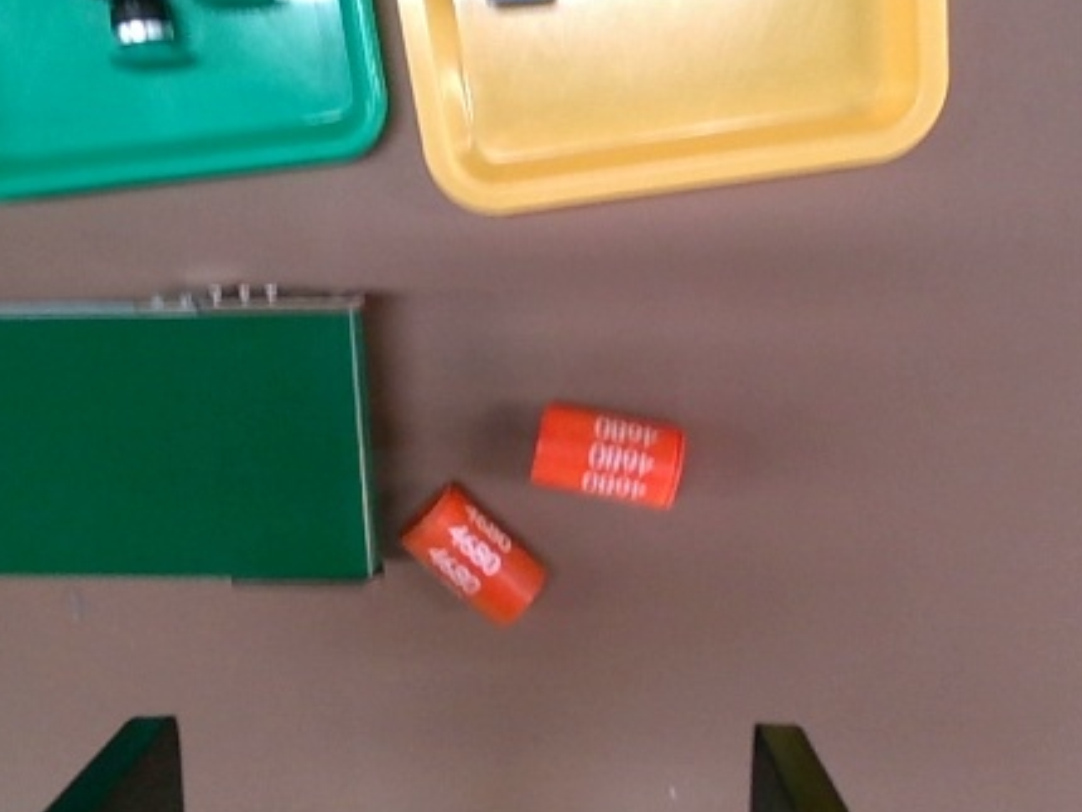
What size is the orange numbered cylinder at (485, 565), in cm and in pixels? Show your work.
Physical span ≈ 8.3 cm
Endpoints: (423, 511), (529, 604)
Span in pixels = √((529 - 423)² + (604 - 511)²) = 141 px
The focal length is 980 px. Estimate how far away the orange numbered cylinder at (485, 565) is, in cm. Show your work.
Distance = focal length · physical span / span in pixels = 980 · 8.3 / 141 = 57.7 cm
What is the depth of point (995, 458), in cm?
56.7
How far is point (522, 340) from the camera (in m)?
0.561
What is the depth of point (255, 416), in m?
0.507
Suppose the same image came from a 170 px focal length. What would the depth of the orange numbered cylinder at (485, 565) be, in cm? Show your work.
Distance = focal length · physical span / span in pixels = 170 · 8.3 / 141 = 10.0 cm
